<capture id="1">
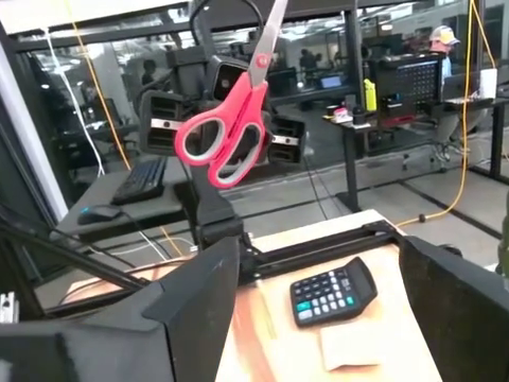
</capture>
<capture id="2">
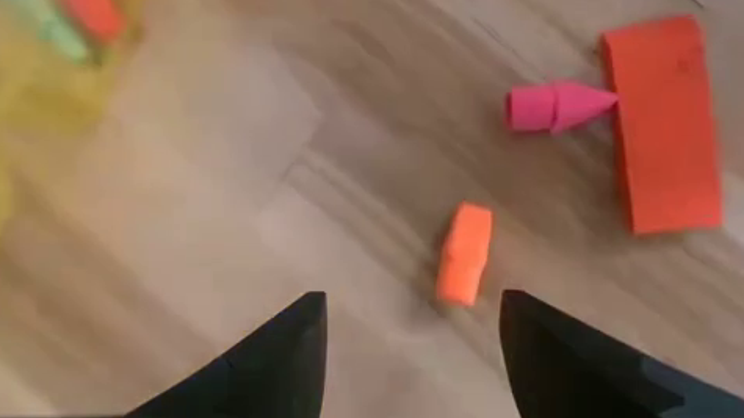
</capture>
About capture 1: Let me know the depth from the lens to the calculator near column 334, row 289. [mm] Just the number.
617

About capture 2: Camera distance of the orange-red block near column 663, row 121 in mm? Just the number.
121

